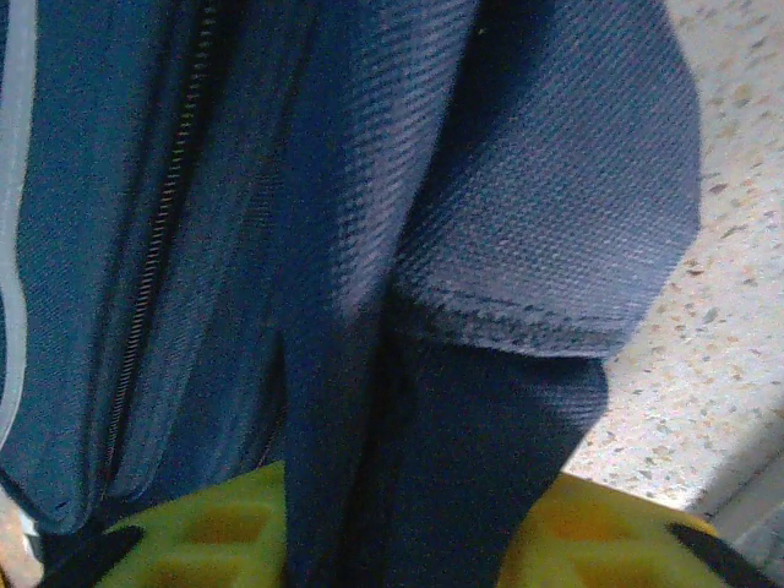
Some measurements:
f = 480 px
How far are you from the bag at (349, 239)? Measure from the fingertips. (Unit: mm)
55
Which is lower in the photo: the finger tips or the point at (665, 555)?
the point at (665, 555)
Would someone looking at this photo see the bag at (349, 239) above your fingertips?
yes
